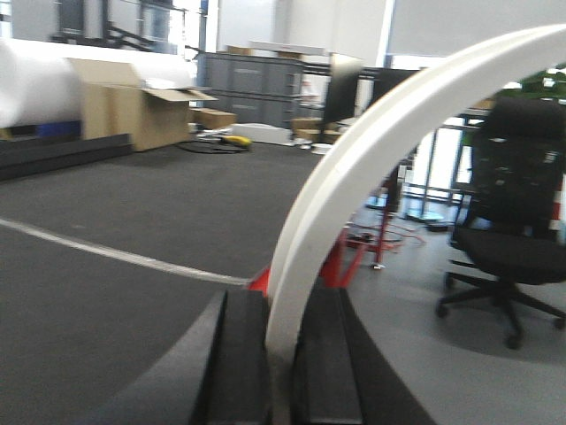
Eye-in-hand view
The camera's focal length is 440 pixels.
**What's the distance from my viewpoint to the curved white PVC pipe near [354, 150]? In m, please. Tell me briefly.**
The depth of the curved white PVC pipe near [354, 150] is 0.10m.

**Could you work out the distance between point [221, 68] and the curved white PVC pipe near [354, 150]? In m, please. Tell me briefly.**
The estimated distance from the curved white PVC pipe near [354, 150] to point [221, 68] is 2.48m.

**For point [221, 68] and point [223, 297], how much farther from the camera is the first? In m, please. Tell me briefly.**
Relative to the camera, point [221, 68] is deeper than point [223, 297] by 2.35m.

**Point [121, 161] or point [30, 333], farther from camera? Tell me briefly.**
Of point [121, 161] and point [30, 333], the more remote from the camera is point [121, 161].

